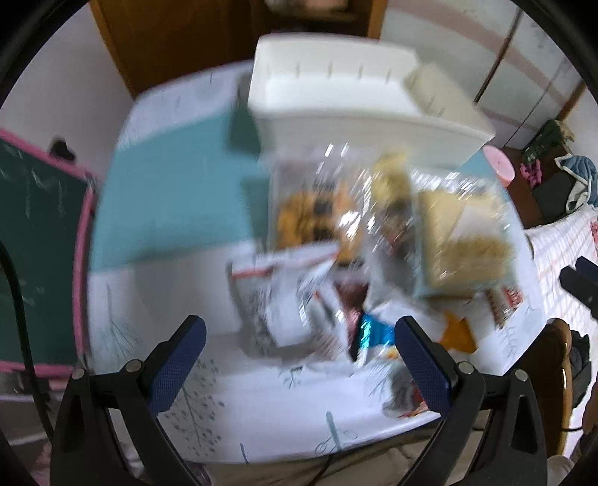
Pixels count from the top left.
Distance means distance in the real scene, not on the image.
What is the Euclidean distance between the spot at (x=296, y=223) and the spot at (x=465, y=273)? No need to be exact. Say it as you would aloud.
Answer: Sixteen centimetres.
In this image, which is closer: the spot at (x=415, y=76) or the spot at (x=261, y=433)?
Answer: The spot at (x=261, y=433).
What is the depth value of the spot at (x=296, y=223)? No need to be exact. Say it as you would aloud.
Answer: Nineteen centimetres.
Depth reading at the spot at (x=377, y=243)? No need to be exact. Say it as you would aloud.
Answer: Twenty-three centimetres.
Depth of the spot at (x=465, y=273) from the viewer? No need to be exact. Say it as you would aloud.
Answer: Seventeen centimetres.
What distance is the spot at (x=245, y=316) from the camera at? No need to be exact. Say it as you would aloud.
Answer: Twenty-one centimetres.
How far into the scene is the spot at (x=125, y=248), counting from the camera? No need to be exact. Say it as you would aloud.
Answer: Twenty-three centimetres.
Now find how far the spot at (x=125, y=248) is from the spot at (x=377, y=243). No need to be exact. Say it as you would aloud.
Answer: Thirty centimetres.
